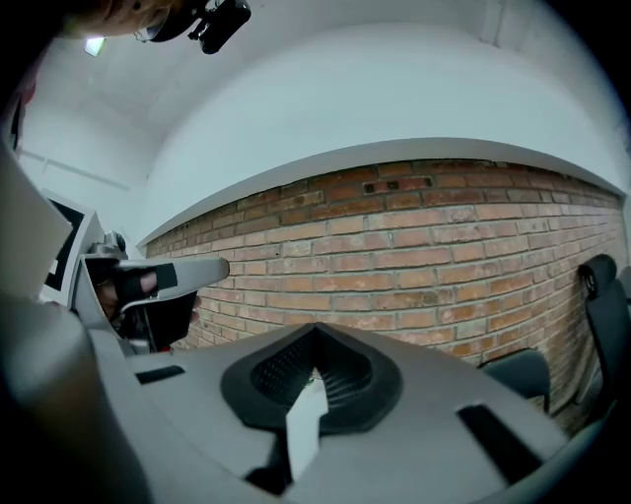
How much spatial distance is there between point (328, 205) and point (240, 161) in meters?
0.353

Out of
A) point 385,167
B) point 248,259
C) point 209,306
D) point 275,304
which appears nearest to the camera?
point 385,167

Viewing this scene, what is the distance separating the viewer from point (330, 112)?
1.169ft

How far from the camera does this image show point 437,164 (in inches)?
14.23

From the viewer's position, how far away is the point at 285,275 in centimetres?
49.2

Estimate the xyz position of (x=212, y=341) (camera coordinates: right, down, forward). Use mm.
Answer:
(-514, 454, 582)

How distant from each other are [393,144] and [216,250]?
791mm

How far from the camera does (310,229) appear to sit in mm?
479

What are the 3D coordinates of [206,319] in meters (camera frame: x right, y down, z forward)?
(-0.552, 0.352, 0.610)

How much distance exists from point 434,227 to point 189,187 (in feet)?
3.310

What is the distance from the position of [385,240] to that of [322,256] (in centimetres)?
19.2

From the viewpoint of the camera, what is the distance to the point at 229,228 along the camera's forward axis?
2.016 ft

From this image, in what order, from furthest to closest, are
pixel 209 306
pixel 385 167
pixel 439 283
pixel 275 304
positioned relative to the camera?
1. pixel 209 306
2. pixel 275 304
3. pixel 385 167
4. pixel 439 283

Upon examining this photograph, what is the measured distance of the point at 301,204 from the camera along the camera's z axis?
0.502 metres

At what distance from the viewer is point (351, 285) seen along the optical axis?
41.4cm

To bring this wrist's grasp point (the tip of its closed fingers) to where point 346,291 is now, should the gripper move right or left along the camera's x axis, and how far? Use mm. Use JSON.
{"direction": "right", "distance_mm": 95}

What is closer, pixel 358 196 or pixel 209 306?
pixel 358 196

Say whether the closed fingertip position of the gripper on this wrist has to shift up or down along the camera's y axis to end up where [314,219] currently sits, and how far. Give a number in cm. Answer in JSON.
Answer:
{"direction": "up", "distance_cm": 15.3}

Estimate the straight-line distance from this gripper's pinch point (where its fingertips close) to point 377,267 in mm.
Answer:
341

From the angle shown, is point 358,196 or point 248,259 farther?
point 248,259

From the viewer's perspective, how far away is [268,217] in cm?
54.3

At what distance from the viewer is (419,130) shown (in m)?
0.267

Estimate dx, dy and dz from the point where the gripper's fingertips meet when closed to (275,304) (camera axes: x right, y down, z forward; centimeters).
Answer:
(-13.4, 13.7, 38.1)

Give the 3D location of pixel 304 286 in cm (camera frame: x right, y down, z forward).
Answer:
(-3.8, 11.8, 46.1)

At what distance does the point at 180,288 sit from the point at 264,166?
42.0 cm

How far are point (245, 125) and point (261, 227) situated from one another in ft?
1.512
